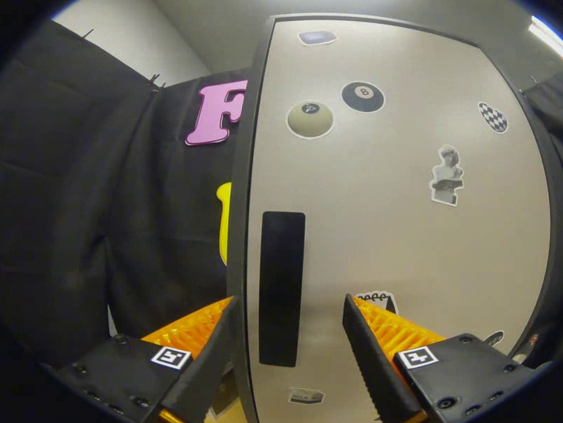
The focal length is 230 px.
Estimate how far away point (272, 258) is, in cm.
17.0
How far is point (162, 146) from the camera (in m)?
0.83
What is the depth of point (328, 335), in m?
0.16
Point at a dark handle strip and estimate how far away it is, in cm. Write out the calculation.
Location: (282, 288)
Edge pixels: (258, 287), (302, 290)
Size in pixels = √((302 − 258)² + (290 − 287)²) = 44 px
Physical size ≈ 3.3 cm
Distance = focal length × physical size ÷ size in pixels = 230 × 3.3 ÷ 44 = 17.2 cm
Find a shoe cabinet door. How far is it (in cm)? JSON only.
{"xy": [404, 242], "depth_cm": 16.6}
